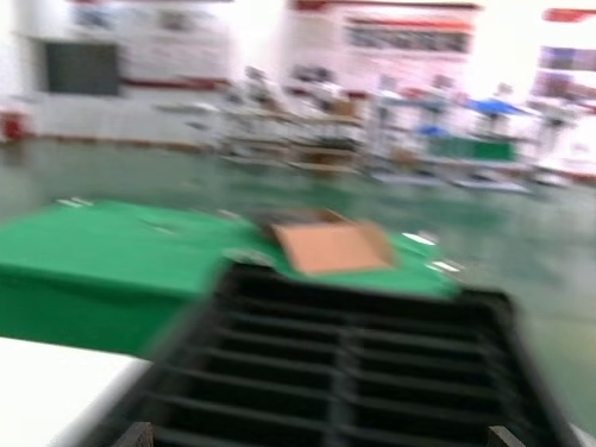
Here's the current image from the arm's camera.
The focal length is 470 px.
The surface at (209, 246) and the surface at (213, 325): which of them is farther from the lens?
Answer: surface at (209, 246)
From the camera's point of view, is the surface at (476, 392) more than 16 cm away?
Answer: Yep.
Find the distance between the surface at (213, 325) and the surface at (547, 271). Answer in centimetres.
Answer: 364
